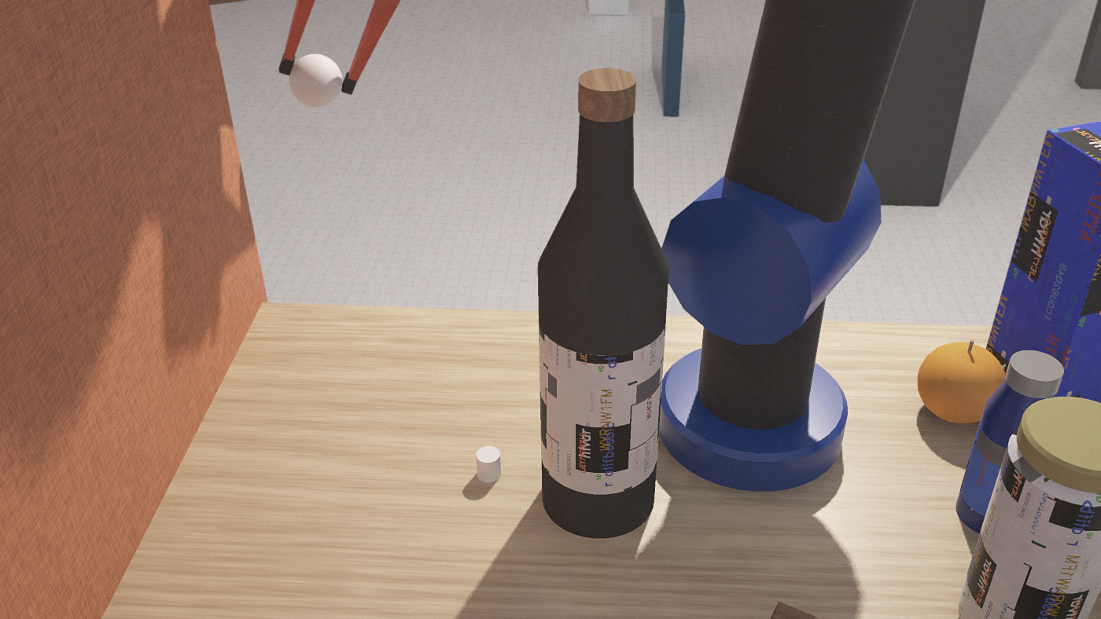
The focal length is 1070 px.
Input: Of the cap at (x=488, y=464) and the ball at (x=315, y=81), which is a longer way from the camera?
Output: ball
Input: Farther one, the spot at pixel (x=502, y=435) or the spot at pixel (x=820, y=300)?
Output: spot at pixel (x=502, y=435)
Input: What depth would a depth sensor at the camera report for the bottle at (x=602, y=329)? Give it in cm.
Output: 60
